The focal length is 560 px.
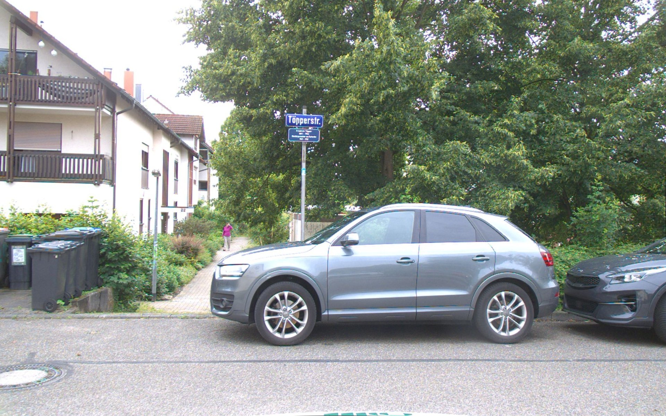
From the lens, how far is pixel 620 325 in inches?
270

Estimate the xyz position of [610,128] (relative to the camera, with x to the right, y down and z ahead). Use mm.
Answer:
(4910, -1312, 10096)

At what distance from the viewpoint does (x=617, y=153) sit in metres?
11.3

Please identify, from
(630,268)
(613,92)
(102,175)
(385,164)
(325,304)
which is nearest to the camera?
(325,304)

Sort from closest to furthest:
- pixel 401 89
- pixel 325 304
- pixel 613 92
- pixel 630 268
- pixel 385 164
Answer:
pixel 325 304
pixel 630 268
pixel 401 89
pixel 613 92
pixel 385 164

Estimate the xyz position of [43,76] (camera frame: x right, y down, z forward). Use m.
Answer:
(-11.91, -4.95, 22.64)

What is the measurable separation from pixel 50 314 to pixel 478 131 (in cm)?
806

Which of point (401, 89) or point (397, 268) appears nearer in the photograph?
point (397, 268)

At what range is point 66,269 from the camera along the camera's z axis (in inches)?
333

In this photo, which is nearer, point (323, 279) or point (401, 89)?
point (323, 279)

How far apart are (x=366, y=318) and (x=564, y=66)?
8024 mm

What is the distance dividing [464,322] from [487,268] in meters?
0.66

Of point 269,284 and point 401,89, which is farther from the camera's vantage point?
point 401,89

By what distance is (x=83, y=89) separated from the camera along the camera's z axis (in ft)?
74.2

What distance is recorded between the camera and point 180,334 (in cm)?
683

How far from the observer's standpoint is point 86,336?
6.65 metres

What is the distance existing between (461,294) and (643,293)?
2153 mm

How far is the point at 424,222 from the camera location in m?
6.64

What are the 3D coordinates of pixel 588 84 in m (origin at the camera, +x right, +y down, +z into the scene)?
(5.37, -2.47, 12.01)

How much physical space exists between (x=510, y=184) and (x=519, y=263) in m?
4.76

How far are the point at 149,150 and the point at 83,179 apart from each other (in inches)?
367

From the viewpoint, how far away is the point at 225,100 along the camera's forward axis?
39.2 ft

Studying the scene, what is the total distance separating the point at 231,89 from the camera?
37.4 ft
